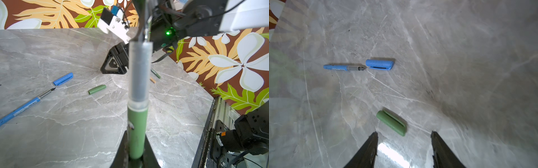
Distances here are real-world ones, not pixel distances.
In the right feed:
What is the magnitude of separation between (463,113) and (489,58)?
8.4cm

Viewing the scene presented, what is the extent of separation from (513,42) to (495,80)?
0.055 metres

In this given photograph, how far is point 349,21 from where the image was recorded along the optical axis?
0.235 m

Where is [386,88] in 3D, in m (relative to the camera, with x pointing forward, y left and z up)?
(0.180, 0.030, -0.009)

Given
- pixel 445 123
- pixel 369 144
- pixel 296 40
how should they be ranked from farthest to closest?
pixel 296 40
pixel 445 123
pixel 369 144

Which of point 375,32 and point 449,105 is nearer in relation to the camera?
point 449,105

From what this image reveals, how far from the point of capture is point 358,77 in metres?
0.205

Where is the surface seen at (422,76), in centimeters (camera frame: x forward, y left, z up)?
(16.2, -3.4, 1.1)

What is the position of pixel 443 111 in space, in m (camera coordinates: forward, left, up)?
(0.145, -0.063, -0.041)

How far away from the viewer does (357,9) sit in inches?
9.12

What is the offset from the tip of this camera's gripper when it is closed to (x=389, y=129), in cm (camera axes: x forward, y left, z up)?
(7.4, 2.6, -2.6)

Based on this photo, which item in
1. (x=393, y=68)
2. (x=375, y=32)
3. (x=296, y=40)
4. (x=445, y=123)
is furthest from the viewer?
(x=296, y=40)

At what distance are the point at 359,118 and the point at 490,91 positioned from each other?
22.4 centimetres

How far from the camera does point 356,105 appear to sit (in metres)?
0.198

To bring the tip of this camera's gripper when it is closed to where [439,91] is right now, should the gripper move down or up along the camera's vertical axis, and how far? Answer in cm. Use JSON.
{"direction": "up", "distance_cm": 3.9}

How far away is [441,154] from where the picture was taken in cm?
7.8

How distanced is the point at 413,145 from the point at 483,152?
0.094 meters

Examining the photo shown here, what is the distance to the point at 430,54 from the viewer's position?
0.534 ft

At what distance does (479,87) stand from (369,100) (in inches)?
7.34

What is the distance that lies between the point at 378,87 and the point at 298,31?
13.99 inches

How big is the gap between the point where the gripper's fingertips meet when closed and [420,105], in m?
0.071

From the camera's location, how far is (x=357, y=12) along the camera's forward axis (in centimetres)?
23.1

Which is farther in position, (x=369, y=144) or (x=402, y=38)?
(x=402, y=38)

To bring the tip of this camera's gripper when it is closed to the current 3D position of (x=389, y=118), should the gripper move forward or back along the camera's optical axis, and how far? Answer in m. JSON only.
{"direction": "forward", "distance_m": 0.067}

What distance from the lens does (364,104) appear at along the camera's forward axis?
19.1 centimetres

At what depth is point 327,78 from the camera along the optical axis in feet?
0.769
